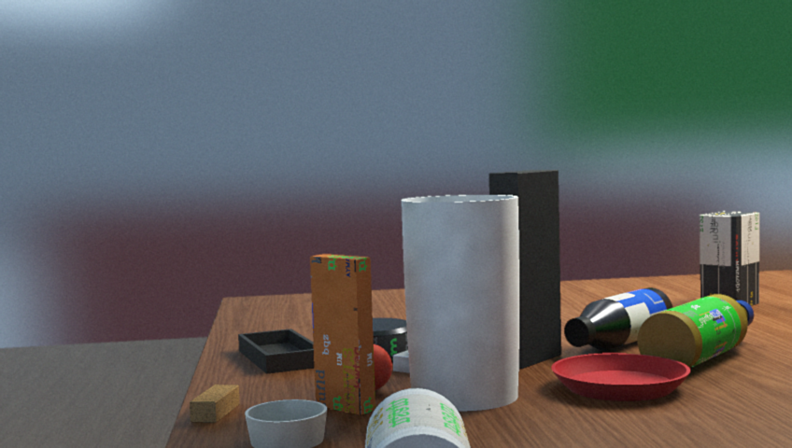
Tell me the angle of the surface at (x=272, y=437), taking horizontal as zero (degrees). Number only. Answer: 81
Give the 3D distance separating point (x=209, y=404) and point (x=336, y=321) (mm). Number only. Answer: 124
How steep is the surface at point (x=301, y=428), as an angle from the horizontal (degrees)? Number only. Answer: 82
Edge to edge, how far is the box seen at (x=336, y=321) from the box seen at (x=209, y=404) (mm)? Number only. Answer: 69
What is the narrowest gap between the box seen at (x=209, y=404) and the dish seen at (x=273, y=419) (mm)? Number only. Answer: 53
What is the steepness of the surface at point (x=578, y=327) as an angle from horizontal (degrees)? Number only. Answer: 90
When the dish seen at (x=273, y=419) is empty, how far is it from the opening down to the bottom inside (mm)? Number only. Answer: 20
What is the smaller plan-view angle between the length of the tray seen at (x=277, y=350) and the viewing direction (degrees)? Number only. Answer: 22
